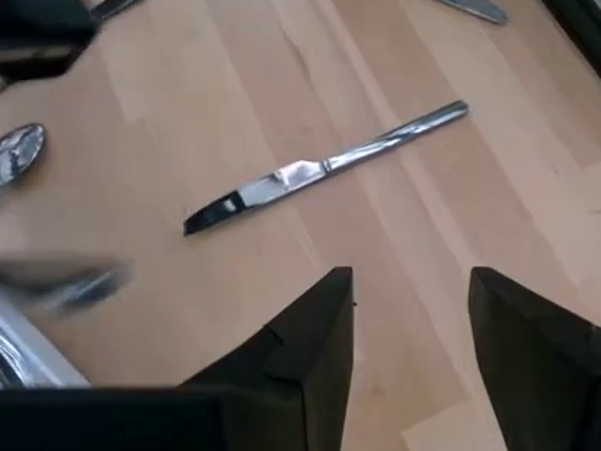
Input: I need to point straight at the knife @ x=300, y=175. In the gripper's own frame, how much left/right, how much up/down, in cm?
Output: Move the gripper 6.1 cm left and 3.9 cm down.
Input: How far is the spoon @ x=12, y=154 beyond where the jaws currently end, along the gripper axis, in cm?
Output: Looks like 26.2 cm.
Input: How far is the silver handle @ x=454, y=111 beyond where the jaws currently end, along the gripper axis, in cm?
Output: Looks like 26.0 cm.
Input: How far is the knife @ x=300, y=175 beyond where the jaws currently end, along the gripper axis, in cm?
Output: Looks like 23.6 cm.
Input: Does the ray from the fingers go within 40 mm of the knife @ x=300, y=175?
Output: no
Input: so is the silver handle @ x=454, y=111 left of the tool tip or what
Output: no
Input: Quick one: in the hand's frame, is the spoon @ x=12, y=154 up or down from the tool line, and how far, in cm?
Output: The TCP, moving up or down in the end effector's frame to center on the spoon @ x=12, y=154, needs to go 3.0 cm down.
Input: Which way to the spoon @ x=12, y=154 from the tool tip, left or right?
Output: Left, as far as I can tell.
